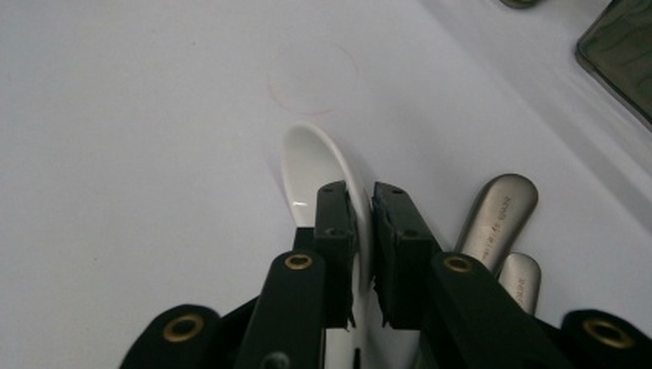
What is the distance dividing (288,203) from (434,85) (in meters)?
0.079

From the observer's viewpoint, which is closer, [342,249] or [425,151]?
[342,249]

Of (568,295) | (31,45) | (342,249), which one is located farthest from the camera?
(31,45)

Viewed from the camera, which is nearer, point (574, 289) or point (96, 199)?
point (574, 289)

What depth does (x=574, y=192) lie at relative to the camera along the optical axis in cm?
11.9

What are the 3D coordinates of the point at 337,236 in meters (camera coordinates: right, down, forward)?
(0.003, 0.011, 0.073)

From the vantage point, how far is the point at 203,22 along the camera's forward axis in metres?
0.162

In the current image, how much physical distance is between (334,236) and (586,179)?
0.346 ft

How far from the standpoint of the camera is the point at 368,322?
0.295ft

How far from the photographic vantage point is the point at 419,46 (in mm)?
148

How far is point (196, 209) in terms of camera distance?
126mm

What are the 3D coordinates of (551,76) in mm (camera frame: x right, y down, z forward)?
(94, -45, 138)

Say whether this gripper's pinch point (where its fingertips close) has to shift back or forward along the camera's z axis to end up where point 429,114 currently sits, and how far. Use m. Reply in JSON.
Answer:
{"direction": "forward", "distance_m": 0.022}

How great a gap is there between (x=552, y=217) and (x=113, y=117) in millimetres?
179

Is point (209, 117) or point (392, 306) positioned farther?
point (209, 117)

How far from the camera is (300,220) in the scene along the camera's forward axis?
116 millimetres

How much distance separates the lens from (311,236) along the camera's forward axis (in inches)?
3.32

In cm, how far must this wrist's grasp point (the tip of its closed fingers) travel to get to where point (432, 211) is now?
3.1

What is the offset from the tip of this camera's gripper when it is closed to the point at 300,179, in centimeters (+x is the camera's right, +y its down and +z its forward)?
(-1.7, -0.8, 0.0)

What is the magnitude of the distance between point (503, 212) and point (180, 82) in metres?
0.142

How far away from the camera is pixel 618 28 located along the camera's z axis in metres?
0.121

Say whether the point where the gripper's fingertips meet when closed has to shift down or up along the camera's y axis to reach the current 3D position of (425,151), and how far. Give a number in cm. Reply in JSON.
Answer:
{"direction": "up", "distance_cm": 1.9}

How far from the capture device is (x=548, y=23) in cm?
14.8

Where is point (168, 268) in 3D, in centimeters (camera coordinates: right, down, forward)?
(-5.6, 3.0, 11.9)

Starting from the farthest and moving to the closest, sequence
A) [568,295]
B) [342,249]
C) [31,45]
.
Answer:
[31,45]
[568,295]
[342,249]

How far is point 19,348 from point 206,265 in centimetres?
6.7

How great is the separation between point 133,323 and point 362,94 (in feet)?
0.395
